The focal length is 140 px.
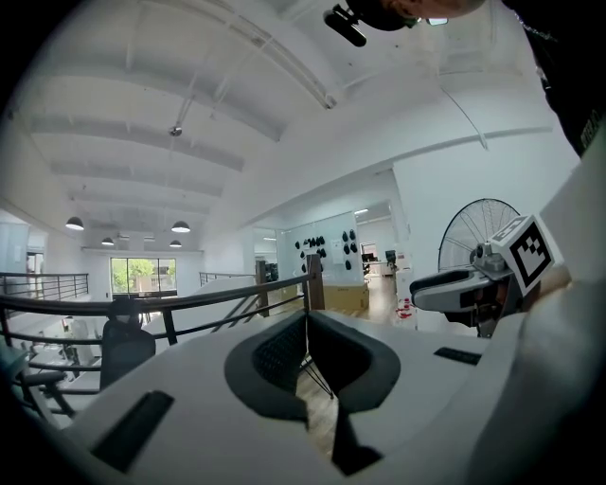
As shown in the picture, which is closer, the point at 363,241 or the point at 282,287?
the point at 282,287

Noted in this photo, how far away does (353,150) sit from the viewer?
4.970 ft

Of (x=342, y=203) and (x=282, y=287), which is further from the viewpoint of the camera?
(x=342, y=203)

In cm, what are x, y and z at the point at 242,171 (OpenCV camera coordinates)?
(-158.2, -179.2, 331.4)

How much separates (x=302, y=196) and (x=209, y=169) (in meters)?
2.942

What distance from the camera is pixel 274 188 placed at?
2423mm

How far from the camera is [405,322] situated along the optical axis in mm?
1217

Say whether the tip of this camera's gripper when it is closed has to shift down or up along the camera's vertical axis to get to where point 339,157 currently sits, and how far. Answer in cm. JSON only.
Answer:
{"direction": "up", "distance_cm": 111.5}

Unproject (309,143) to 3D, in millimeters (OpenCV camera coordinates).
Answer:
(76, -1513, 1958)

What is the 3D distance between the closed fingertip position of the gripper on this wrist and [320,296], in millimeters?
1912

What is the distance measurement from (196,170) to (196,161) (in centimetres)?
36.2

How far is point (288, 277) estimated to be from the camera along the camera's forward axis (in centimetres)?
464.6

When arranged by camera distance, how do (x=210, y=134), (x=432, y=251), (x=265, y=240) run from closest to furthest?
(x=432, y=251) < (x=210, y=134) < (x=265, y=240)

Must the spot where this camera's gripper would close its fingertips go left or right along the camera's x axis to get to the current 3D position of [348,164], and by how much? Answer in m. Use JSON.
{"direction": "right", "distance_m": 0.530}

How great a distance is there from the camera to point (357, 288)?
9.673 feet

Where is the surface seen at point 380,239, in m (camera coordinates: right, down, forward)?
(3.531, -0.095, 6.194)

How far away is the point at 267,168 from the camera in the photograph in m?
2.610

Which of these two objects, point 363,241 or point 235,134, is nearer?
point 235,134

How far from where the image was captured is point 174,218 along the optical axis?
4585 mm

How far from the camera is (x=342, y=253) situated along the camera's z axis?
3674 mm

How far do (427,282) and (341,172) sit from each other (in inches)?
68.38

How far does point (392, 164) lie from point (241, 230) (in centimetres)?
362.7

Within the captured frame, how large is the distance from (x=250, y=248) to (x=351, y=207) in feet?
9.656

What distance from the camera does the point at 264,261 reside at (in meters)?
2.879

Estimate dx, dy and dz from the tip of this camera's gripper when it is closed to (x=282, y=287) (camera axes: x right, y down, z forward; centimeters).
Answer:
(-23.1, 42.7, 132.1)

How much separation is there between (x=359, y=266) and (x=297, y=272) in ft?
6.564

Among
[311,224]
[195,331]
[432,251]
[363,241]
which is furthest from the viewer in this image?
[363,241]
